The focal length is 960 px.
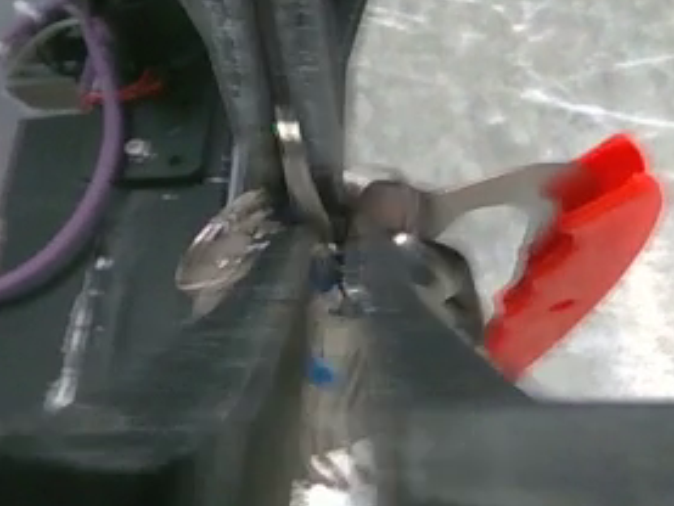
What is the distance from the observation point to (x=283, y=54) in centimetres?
13.3

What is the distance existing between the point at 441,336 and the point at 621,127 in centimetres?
41.6

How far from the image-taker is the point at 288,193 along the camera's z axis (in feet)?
0.467

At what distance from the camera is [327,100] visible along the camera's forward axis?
5.34 inches

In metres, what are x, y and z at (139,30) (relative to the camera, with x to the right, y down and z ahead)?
(-0.106, -0.120, 0.508)

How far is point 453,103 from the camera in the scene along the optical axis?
0.509 m

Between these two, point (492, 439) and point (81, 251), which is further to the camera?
point (81, 251)

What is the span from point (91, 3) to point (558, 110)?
0.245 metres

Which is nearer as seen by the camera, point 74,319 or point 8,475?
point 8,475

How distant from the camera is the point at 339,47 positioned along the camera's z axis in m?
0.136

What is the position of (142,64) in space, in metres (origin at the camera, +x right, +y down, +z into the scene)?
(-0.109, -0.106, 0.530)

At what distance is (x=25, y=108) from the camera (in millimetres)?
553

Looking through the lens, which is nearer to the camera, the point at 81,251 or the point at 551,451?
the point at 551,451

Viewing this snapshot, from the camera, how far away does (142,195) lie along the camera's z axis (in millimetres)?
511

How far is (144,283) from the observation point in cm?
48.6

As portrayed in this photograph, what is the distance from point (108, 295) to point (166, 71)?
0.133 meters

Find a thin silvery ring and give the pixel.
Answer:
(293, 169)

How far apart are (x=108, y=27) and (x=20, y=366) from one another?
18.2 cm
